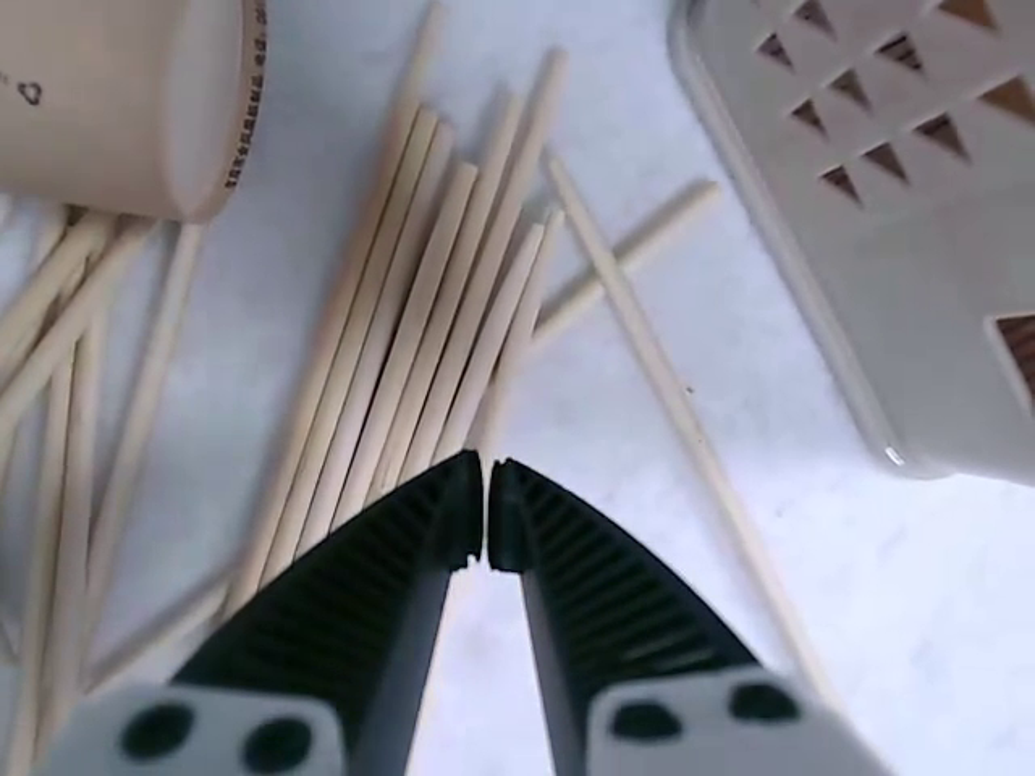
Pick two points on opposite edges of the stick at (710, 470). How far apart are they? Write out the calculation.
Physical span ≈ 15.9 cm
Opposite edges: (551, 159), (828, 701)
Span in the image = √((828 - 551)² + (701 - 159)²) = 609 px
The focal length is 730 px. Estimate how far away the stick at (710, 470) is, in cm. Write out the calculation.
Distance = focal length × physical span / span in the image = 730 × 15.9 / 609 = 19.1 cm
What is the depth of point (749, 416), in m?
0.190
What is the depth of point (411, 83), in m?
0.178
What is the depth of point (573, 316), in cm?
18.4
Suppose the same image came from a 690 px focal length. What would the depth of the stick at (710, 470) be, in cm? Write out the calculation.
Distance = focal length × physical span / span in the image = 690 × 15.9 / 609 = 18.0 cm
